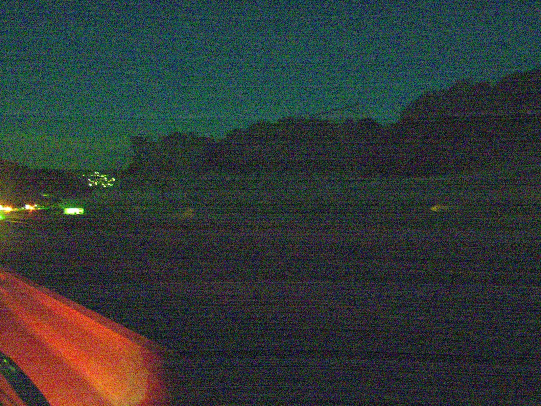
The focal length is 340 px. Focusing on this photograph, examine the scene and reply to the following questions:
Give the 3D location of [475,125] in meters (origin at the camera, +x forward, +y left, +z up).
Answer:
(77.09, -47.61, 17.63)

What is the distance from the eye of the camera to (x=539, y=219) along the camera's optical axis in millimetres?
48332

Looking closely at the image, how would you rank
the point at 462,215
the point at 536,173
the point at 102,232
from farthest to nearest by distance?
the point at 536,173 → the point at 462,215 → the point at 102,232

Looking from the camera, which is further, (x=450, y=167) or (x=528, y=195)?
(x=450, y=167)

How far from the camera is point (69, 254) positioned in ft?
35.5

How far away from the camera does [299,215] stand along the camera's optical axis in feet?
254

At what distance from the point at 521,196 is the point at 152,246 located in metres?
63.3

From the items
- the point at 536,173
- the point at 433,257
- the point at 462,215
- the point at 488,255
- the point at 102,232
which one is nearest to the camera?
the point at 488,255

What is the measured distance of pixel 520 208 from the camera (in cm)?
5127

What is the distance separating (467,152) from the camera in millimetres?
74268

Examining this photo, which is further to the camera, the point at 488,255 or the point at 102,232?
the point at 102,232

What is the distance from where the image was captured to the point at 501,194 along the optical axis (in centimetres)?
5776

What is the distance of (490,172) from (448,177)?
7109 mm

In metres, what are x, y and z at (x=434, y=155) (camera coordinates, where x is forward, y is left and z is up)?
(74.50, -36.79, 10.36)

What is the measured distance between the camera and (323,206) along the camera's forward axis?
75.6 m

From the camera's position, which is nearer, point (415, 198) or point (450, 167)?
point (415, 198)

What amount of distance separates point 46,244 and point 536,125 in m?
90.0

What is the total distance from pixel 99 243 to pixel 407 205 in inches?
2305

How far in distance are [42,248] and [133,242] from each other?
322 cm

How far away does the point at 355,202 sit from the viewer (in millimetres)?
70856

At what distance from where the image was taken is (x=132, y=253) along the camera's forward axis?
11054 mm

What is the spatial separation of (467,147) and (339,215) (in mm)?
33432

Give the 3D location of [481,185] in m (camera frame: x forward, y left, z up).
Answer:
(61.64, -39.21, 3.18)
